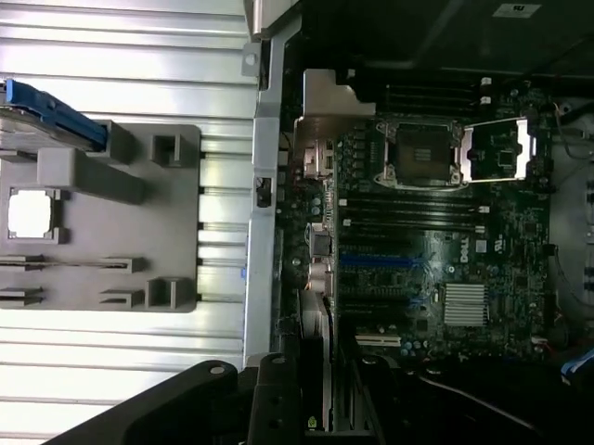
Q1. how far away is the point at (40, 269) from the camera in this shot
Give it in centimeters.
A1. 39.3

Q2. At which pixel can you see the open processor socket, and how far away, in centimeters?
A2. (423, 153), 38.9cm

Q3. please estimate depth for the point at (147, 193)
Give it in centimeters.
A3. 39.8

